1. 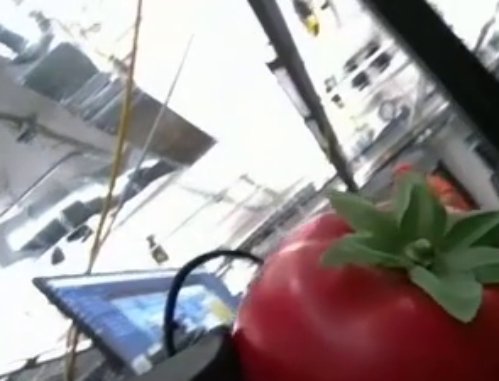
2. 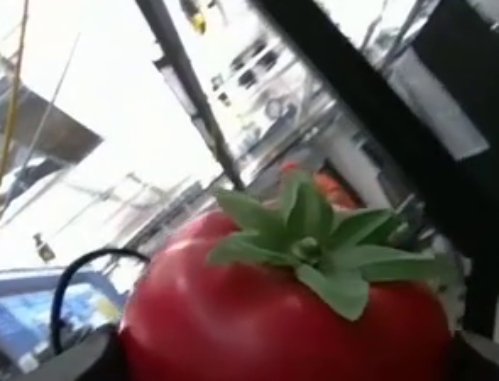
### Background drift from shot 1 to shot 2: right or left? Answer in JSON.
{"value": "left"}

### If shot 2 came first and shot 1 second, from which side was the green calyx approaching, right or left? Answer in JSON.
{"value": "left"}

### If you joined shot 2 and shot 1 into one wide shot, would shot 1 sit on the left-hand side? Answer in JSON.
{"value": "yes"}

